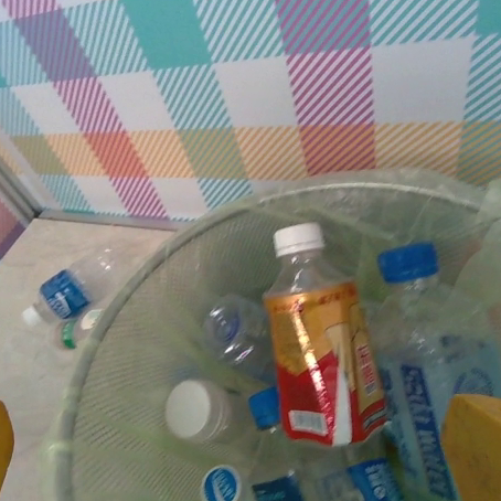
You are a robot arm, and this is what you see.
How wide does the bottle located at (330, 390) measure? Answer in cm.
It's about 5.6 centimeters across.
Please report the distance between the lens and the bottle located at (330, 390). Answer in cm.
Roughly 24.6 centimeters.
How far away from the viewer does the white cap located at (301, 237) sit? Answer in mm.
The camera is 268 millimeters from the white cap located at (301, 237).
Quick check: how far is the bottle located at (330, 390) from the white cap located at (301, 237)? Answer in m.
About 0.091 meters, straight-line.
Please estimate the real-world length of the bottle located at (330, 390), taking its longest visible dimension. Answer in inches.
close to 5.1 inches
